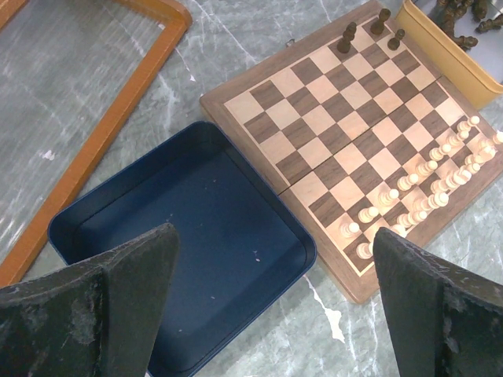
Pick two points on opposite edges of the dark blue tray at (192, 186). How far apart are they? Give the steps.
Actual span ≈ 19.7 cm
Edges: (125, 168), (246, 325)
Span in the image = √((246 - 125)² + (325 - 168)²) = 198 px
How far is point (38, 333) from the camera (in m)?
0.066
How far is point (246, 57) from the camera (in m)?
0.436
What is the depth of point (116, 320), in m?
0.096
